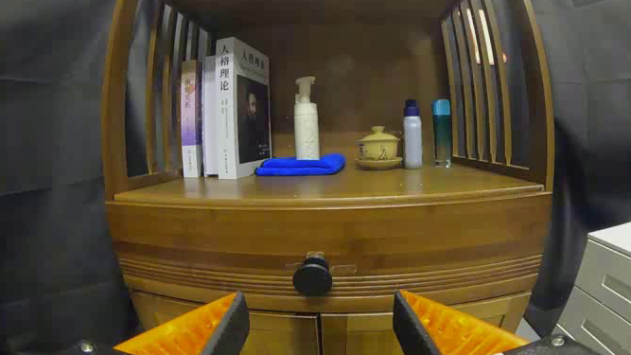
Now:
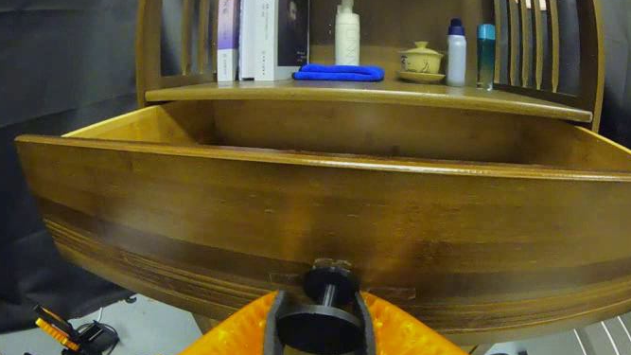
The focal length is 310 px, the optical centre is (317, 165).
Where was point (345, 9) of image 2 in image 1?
[303, 99]
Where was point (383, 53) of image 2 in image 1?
[342, 139]
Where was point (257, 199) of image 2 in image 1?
hidden
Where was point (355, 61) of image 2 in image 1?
[315, 152]
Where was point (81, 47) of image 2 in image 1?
[54, 125]
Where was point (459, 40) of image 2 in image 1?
[414, 121]
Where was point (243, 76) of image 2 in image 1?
[208, 173]
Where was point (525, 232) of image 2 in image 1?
hidden
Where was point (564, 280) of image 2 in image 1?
out of view
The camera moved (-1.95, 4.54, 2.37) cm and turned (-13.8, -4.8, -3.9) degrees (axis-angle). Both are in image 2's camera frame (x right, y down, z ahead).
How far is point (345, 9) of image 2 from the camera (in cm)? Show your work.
Match in image 1: (303, 99)
Lens distortion: too large to triangulate
Depth ≈ 49.5 cm
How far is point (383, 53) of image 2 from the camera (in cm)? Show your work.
Match in image 1: (342, 139)
Lens distortion: too large to triangulate
Depth ≈ 59.9 cm
